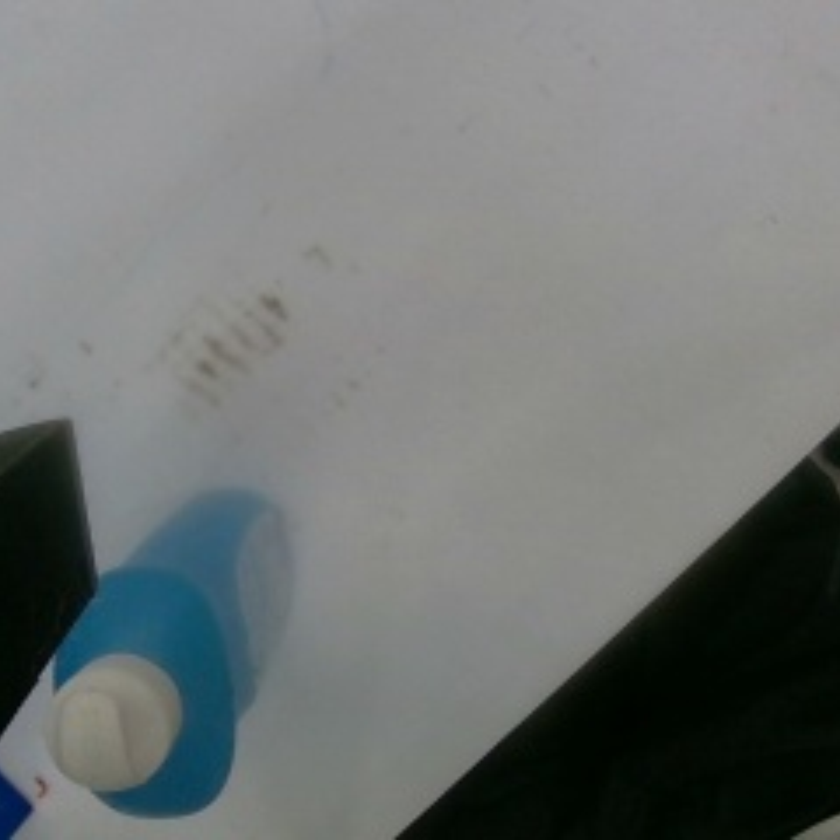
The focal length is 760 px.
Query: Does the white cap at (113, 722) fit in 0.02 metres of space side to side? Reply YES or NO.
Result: NO.
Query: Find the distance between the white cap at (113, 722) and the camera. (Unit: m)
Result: 0.189 metres.
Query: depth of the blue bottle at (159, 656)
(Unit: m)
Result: 0.209 metres.
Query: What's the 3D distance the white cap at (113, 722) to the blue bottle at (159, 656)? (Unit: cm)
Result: 2.3 centimetres.
